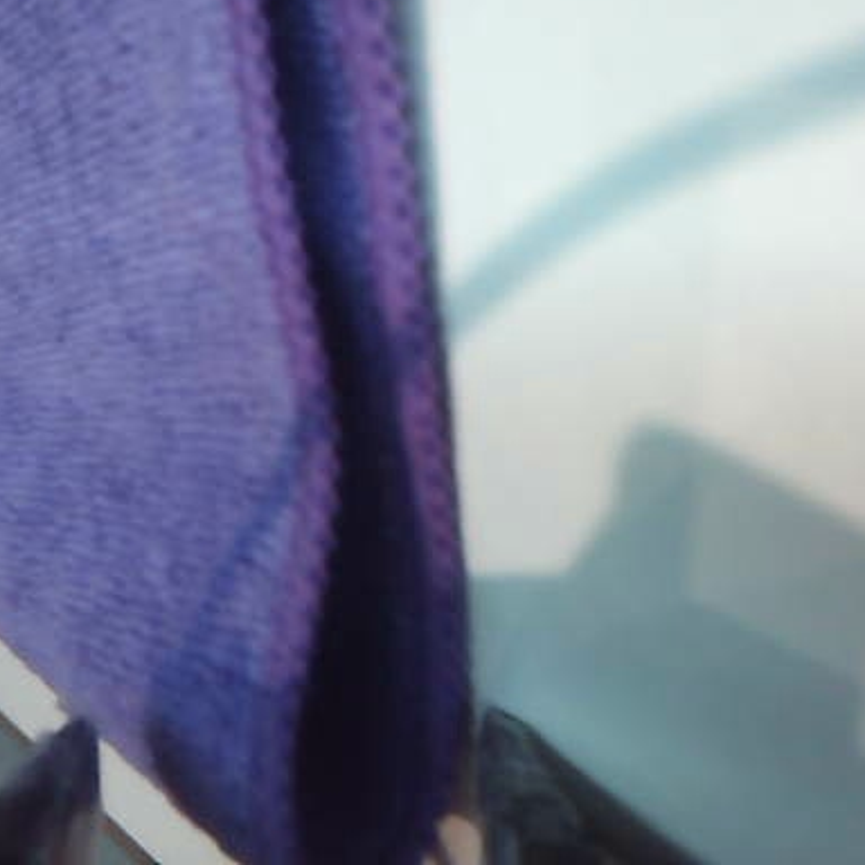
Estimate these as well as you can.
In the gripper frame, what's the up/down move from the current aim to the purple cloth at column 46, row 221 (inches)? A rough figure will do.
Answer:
1 inch up.
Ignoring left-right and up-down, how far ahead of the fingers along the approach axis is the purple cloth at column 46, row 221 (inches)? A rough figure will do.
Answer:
2 inches.
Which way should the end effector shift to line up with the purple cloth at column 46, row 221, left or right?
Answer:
Left.
